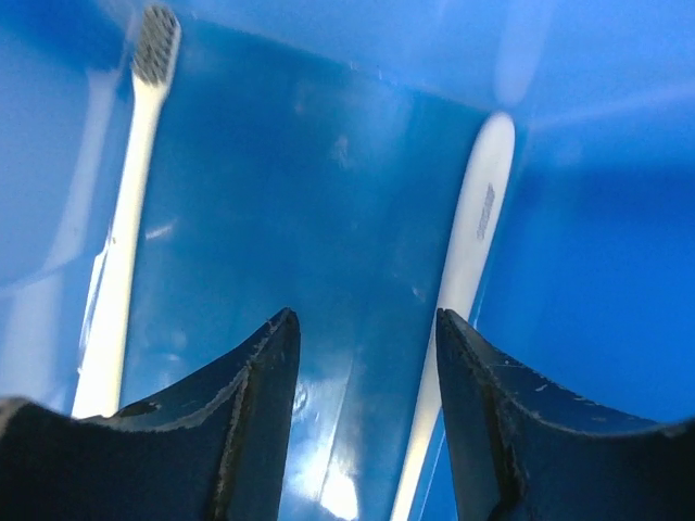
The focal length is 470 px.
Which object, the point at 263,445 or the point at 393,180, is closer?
the point at 263,445

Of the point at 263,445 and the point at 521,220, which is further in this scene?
the point at 521,220

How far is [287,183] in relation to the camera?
0.157 meters

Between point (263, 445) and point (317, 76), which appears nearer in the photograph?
point (263, 445)

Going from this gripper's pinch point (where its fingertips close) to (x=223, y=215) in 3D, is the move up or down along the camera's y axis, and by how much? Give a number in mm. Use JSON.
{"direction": "up", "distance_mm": 34}

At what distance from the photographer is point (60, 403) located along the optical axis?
160mm

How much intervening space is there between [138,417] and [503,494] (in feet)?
0.189

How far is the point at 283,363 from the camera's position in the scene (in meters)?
0.121

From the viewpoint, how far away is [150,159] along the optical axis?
151 millimetres

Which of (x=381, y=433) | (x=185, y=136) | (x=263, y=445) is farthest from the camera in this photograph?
(x=381, y=433)

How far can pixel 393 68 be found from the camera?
0.502ft

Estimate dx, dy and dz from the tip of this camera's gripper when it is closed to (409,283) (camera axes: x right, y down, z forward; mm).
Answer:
(16, -11, 18)

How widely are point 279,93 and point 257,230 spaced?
0.045m

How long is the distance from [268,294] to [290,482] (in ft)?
0.224

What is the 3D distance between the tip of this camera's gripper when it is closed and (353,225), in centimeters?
3.4

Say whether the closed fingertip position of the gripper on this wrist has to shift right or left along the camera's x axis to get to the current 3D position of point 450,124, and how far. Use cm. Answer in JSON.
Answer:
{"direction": "right", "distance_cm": 2.9}

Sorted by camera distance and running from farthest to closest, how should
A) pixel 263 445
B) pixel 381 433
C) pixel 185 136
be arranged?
pixel 381 433
pixel 185 136
pixel 263 445

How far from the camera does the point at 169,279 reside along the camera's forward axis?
15.8cm

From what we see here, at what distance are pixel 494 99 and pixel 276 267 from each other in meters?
0.093

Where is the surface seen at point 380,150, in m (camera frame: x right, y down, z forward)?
(0.011, -0.037, 0.159)

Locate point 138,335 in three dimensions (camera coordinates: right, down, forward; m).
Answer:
(-0.071, 0.026, 0.162)

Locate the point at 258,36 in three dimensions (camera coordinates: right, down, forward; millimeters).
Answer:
(-28, -71, 149)

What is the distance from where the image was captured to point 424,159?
6.36 inches

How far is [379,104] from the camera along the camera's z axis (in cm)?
15.8

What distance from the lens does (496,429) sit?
0.077 metres

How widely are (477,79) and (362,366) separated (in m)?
0.104

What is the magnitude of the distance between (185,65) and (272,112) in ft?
0.097
